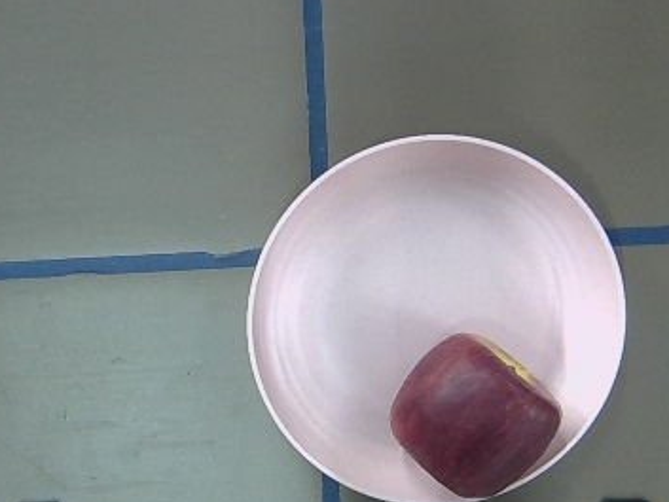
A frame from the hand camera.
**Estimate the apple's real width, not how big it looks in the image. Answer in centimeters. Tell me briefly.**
The apple: about 7.3 cm.

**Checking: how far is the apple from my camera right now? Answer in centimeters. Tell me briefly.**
About 41.4 cm.

